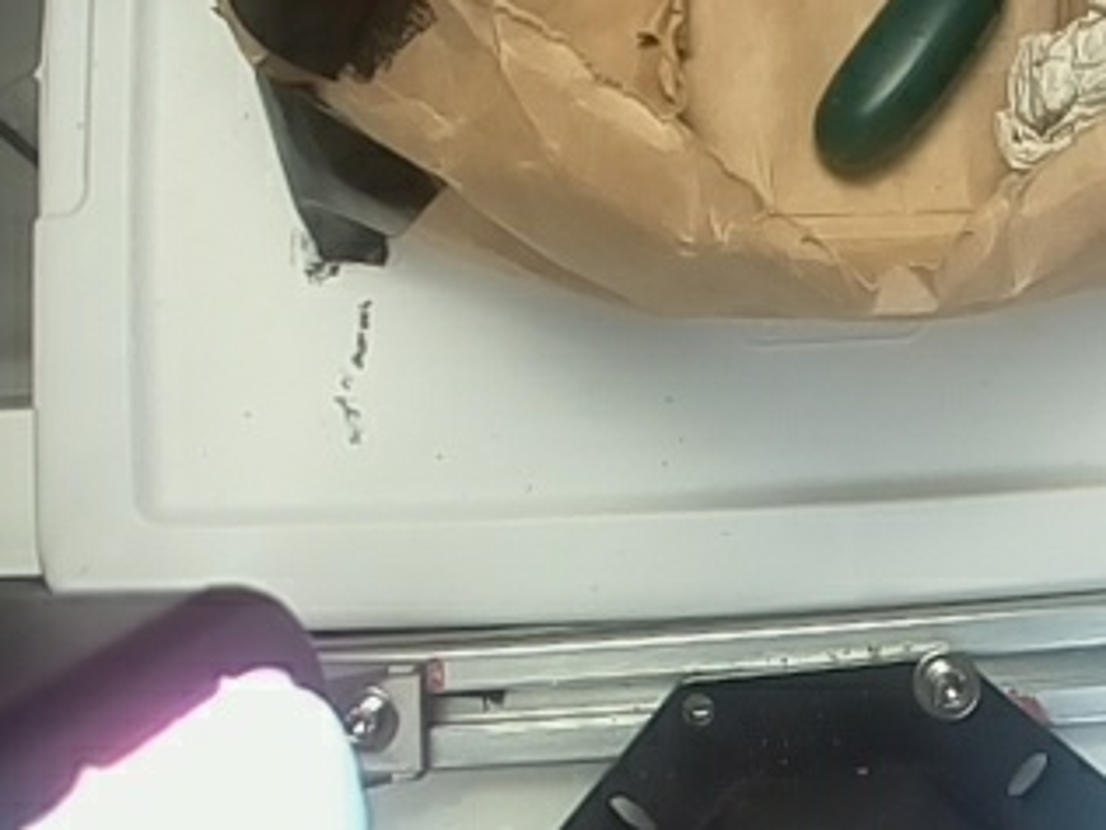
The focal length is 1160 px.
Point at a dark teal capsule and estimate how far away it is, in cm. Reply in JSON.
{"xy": [911, 47], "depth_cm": 29.2}
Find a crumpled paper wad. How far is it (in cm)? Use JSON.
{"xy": [1093, 64], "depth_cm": 26.4}
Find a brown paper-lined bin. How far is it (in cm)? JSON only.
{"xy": [565, 208], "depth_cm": 18.5}
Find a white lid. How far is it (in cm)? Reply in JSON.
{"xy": [806, 418], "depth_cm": 30.0}
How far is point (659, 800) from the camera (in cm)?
27.5
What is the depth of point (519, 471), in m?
0.301
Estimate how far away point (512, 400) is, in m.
0.303
